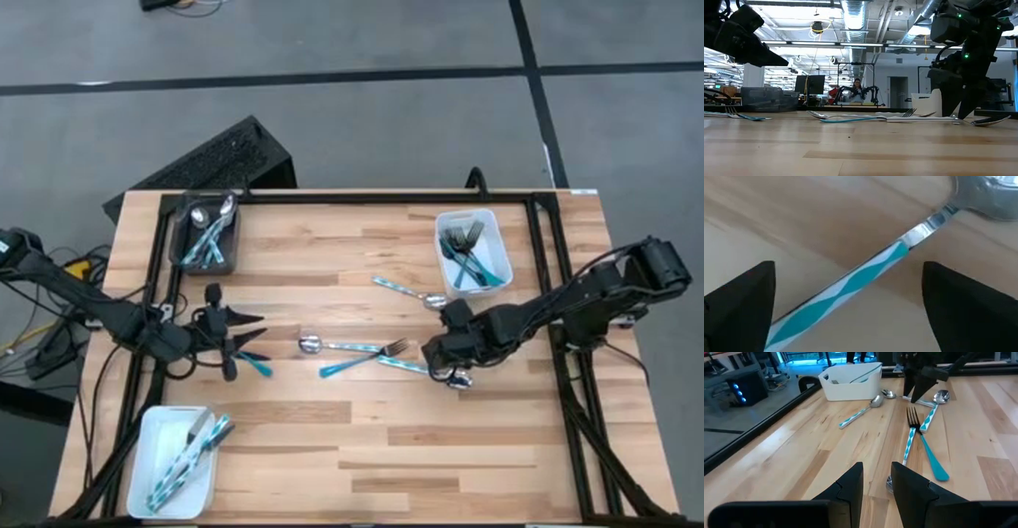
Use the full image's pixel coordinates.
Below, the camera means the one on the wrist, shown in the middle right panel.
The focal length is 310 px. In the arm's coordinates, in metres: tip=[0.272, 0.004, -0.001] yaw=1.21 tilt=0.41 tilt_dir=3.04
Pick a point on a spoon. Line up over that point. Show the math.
Spoon: at (996, 181)
Going straight down, the gripper lands at: (852, 272)
Offset right in the image ≈ 0.047 m
Offset up in the image ≈ 0.031 m
Image right, in the arm's axes = (cos(yaw), sin(yaw)) = (cos(1.21), sin(1.21)) = (0.353, 0.936)
Image up, in the arm's axes = (-sin(yaw), cos(yaw)) = (-0.936, 0.353)
Move = offset right × image right + offset up × image up = 0.047 × (0.353, 0.936) + 0.031 × (-0.936, 0.353) = (-0.012, 0.055) m
New position = tip + move = (0.272, 0.004) + (-0.012, 0.055) = (0.260, 0.059) m
Distance to move = √((-0.012)² + 0.055²) = 0.056 m
Lined up already (within 0.02 m)? 0.056 ≥ 0.02, so no
